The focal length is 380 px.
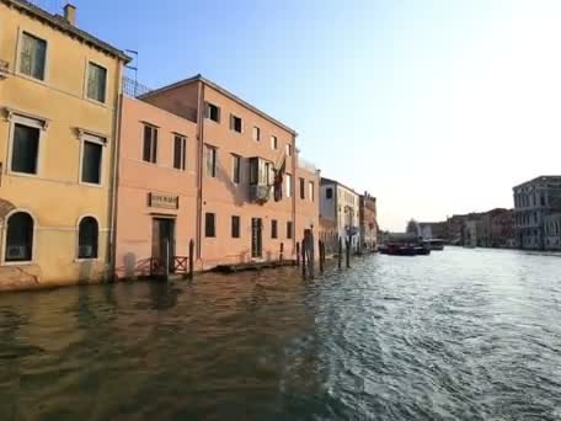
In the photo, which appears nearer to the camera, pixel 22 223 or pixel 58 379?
pixel 58 379

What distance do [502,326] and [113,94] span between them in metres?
15.8

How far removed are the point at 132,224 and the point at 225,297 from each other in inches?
231

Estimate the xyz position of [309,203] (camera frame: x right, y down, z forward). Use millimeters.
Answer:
(2393, -582, 32389)

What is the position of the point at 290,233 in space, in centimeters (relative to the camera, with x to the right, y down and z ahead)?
(75, 175, 2921)

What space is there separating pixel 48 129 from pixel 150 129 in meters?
4.71

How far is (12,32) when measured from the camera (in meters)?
12.1

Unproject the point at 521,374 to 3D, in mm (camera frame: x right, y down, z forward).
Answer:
(3824, 2624, 6310)

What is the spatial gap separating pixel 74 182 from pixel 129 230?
3.02 meters

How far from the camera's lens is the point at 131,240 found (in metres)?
15.6

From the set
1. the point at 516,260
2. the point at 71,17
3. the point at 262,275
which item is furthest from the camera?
the point at 516,260

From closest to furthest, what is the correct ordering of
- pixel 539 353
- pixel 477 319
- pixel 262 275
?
pixel 539 353 < pixel 477 319 < pixel 262 275

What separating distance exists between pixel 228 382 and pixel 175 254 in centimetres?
1331

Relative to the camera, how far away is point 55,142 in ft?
43.1

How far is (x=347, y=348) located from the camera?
738 cm

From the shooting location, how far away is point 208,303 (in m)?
11.4

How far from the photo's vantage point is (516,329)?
968 centimetres

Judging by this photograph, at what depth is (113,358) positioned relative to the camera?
6.01 meters

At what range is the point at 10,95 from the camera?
1187cm

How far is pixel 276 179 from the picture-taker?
83.7 feet

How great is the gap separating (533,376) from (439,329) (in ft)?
10.1

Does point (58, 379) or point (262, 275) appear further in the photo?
point (262, 275)
